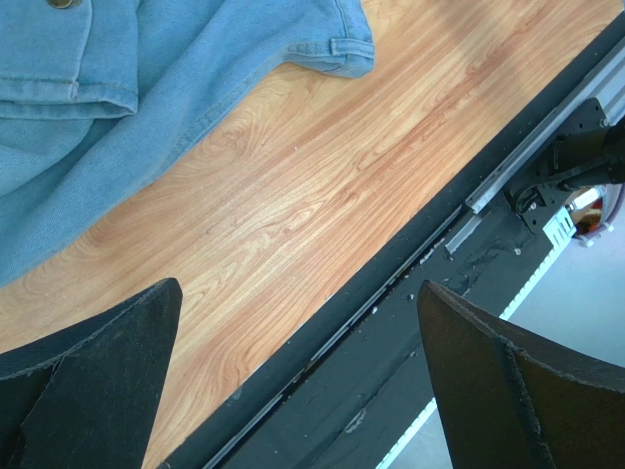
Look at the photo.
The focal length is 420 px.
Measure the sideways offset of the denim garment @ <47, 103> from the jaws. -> 15.8 cm to the left
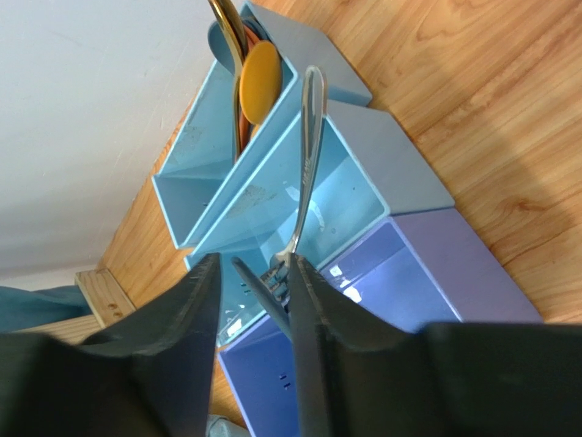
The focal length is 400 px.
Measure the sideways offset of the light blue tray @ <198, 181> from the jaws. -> 5.1 cm to the left
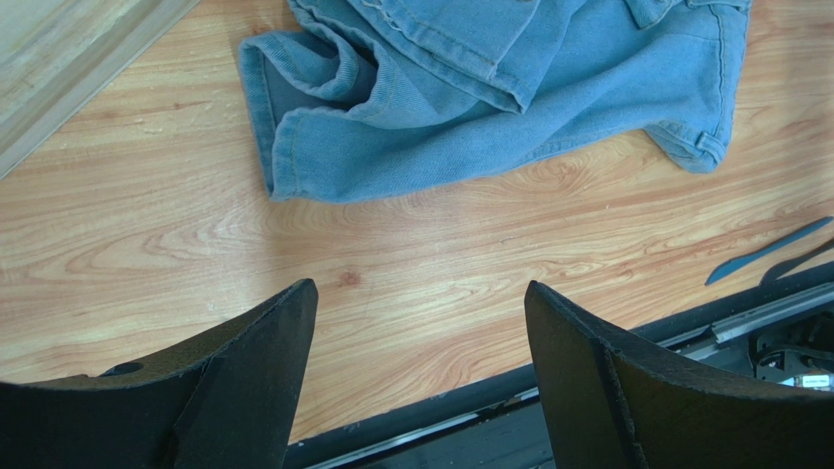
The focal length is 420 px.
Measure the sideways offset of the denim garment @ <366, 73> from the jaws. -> 3.3 cm to the left
